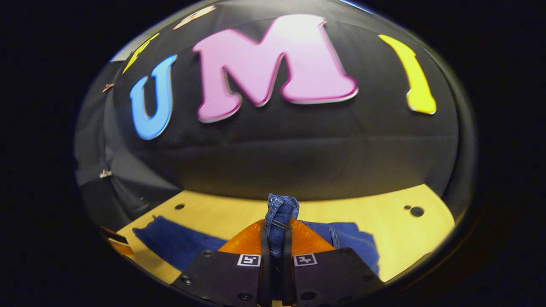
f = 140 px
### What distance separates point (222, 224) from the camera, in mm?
309mm

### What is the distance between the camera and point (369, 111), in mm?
201mm

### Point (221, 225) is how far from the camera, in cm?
30.2cm

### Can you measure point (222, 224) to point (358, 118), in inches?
16.9in

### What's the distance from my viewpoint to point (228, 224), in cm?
30.9cm

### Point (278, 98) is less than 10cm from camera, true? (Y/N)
N

